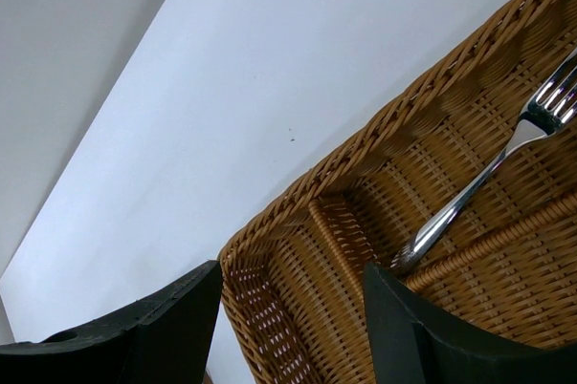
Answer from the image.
What lateral correction lines the TCP up with the silver fork seen at (555, 104)? Roughly is fine. Answer in a sentence. That's 16 cm right.
Lateral shift needed to align the end effector with the wicker tray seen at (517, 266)? Roughly is fine. Tell me briefly. Something like 15 cm right.
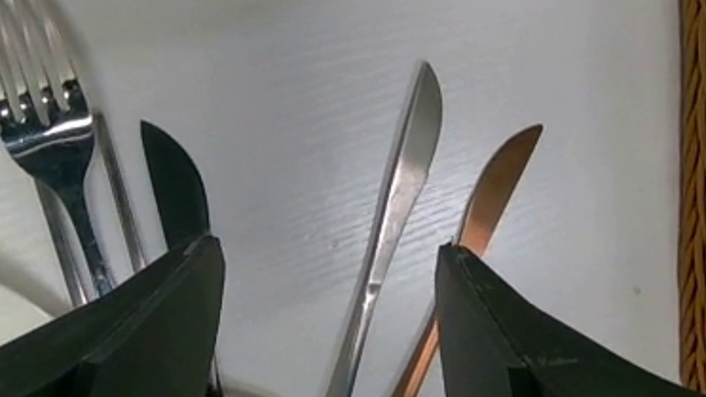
What lateral correction lines the TCP up with the silver fork seen at (38, 105)? Roughly is fine. Answer in a sentence. That's 8 cm left.
